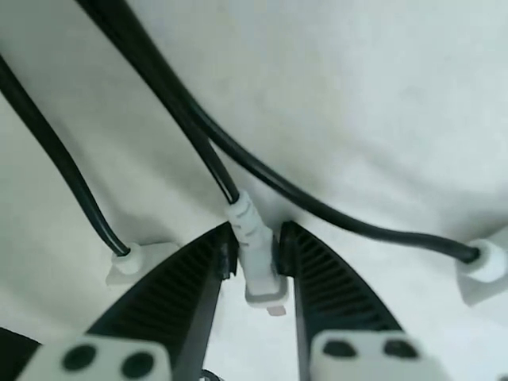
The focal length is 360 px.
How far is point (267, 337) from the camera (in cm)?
18.8
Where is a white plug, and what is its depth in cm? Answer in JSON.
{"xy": [265, 286], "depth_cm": 12.5}
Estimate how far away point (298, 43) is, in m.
0.079
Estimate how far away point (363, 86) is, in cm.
8.3
